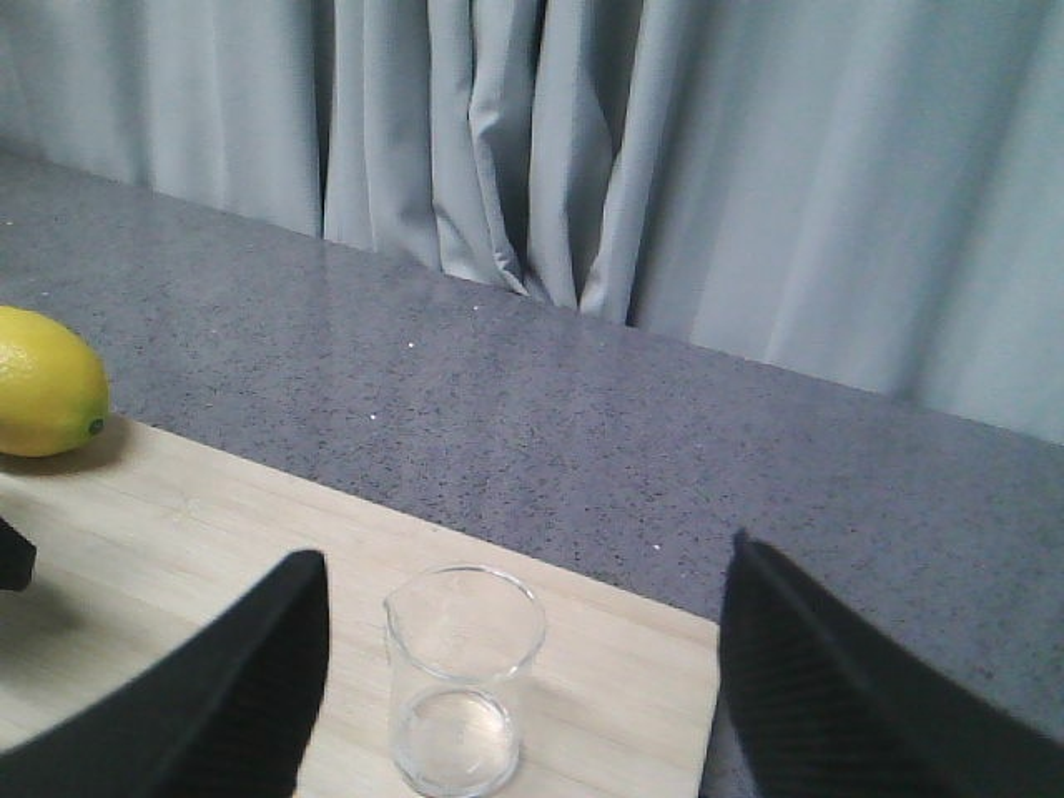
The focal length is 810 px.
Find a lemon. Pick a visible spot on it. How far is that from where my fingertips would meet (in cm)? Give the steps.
Where the fingertips would meet: pixel (542, 603), depth ≈ 11.7 cm
Lemon: pixel (42, 383), depth ≈ 35.8 cm
Forward = object depth − fingertip depth = 35.8 − 11.7 = 24.1 cm
Right of the fingertips ≈ -21.7 cm
Down from the fingertips ≈ -3.1 cm
Total distance = √(forward² + right² + down²) = √(24.1² + (-21.7)² + (-3.1)²) = 32.6 cm
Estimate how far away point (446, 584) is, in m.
0.279
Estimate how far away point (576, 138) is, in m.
0.595
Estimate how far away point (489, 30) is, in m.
0.579
